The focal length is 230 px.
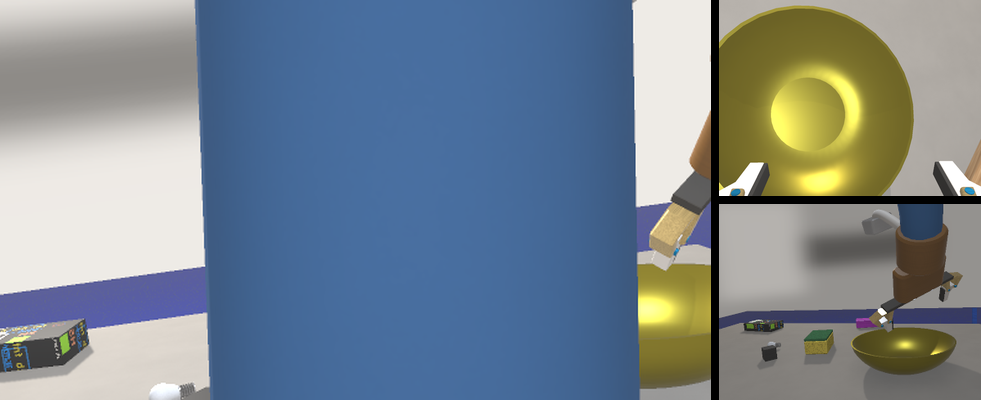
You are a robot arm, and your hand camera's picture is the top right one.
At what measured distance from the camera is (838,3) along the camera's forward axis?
0.286m

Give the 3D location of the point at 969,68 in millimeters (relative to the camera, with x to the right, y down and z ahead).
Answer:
(175, -44, 342)

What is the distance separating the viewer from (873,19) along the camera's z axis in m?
0.299

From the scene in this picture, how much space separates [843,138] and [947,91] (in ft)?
0.549

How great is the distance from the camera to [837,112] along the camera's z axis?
10.14 inches

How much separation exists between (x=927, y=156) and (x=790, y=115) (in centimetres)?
17.8

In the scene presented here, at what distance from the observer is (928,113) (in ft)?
0.997

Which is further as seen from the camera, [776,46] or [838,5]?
[838,5]

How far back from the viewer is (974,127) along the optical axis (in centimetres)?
32.7

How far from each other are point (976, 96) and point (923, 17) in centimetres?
13.8

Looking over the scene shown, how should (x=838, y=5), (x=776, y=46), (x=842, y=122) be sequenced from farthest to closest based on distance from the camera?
(x=838, y=5)
(x=842, y=122)
(x=776, y=46)

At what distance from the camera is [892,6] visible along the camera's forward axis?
313 mm

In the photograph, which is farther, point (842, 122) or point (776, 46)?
point (842, 122)

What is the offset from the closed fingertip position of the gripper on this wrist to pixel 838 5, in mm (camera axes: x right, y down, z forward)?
(-15, -160, 139)

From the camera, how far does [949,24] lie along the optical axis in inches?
13.53

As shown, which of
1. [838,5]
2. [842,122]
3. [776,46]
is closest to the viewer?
[776,46]

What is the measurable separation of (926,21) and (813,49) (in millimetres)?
178

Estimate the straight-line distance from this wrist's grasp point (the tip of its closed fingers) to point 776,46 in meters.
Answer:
0.148

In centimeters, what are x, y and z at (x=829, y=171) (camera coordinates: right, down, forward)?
(-2.1, 7.7, 23.6)

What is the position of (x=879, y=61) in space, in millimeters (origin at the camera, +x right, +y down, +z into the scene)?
(32, -39, 250)

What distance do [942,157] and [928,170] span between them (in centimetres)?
2.8

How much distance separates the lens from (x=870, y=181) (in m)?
0.225

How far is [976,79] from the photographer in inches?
13.53

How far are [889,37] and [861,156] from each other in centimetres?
15.8
